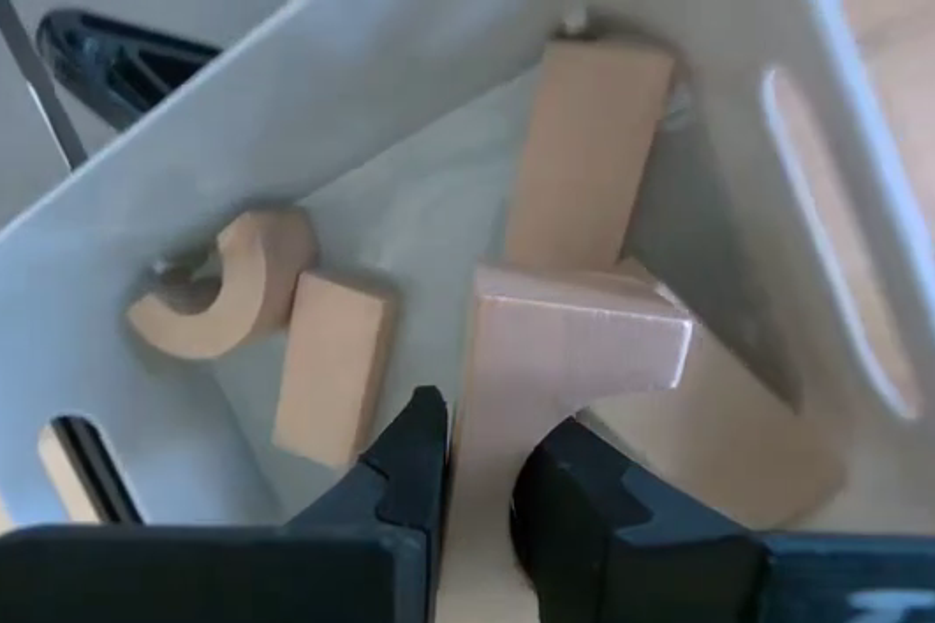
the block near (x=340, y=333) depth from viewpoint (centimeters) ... 17
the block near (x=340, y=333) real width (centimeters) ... 3
